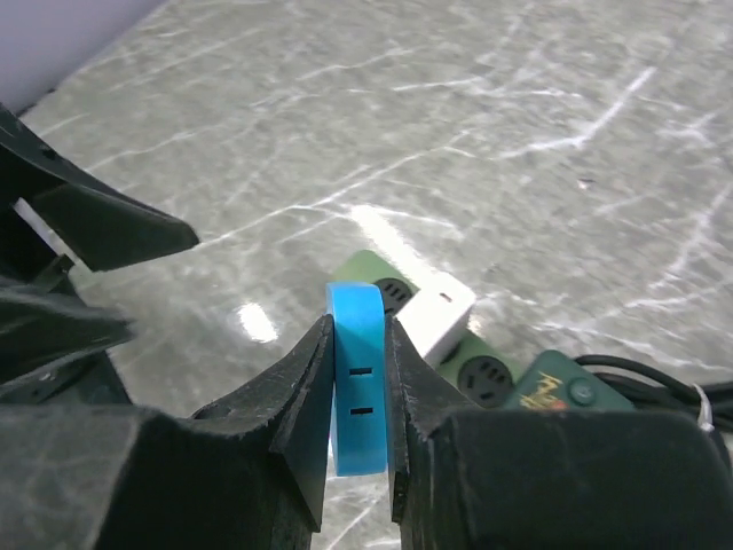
**Give me the difference in range between the point at (84, 360) and the flat blue plug near (357, 390), the first being farther.
(a) 458 mm
(b) 269 mm
(c) 158 mm
(d) 780 mm**
(b)

**Does the camera see the point at (314, 126) at a greater distance than the white plug near (438, 312)?
(a) No
(b) Yes**
(b)

**Is the point at (497, 352) more remote from the camera than the point at (450, 162)?
(a) No
(b) Yes**
(a)

**Given the point at (632, 246) and the point at (268, 77), return the one farther from the camera.
(a) the point at (632, 246)
(b) the point at (268, 77)**
(b)

**Looking at this photo, what's the depth of the point at (146, 399)?
(a) 150 mm
(b) 389 mm
(c) 93 mm
(d) 242 mm**
(b)

